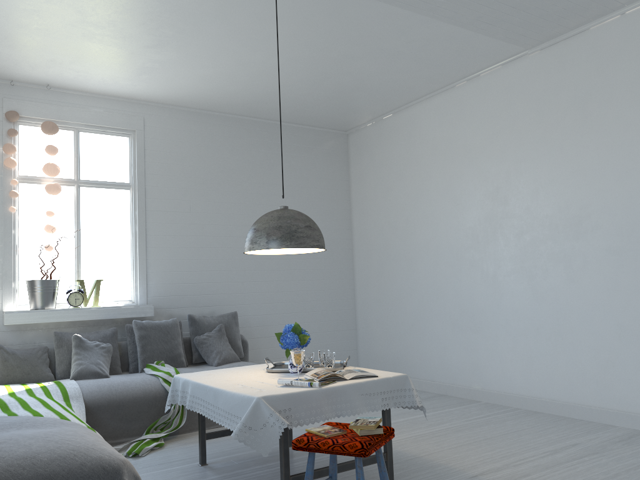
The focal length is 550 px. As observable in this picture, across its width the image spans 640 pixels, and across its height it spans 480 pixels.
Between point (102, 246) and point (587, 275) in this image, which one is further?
point (102, 246)

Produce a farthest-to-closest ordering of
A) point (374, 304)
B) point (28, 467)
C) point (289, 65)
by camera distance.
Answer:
point (374, 304), point (289, 65), point (28, 467)

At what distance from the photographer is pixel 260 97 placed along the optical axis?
6739 millimetres

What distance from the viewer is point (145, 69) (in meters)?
5.78

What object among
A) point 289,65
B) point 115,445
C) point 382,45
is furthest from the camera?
point 289,65

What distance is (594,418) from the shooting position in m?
5.07

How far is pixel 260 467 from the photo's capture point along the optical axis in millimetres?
4131

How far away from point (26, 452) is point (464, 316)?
4.80m

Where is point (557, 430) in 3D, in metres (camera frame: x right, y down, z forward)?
(2.07, 1.57, 4.82)

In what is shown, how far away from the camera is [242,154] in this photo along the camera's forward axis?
24.3 ft

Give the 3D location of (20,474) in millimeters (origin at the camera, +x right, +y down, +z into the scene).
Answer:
(-1448, 1082, 2677)

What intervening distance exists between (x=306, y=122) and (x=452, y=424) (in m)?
4.55

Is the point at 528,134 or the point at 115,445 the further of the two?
the point at 528,134

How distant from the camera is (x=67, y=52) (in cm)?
531

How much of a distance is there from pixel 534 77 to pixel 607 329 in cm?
260

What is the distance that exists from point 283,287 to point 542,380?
3.48 meters

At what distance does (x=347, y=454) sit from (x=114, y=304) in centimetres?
449

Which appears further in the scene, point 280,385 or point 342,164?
point 342,164

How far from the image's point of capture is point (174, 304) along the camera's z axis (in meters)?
6.73

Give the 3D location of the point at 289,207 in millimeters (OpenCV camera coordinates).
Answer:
(-423, -598, 7731)

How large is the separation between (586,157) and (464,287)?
197cm

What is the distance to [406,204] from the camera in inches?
286

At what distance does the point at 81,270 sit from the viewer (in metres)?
6.25
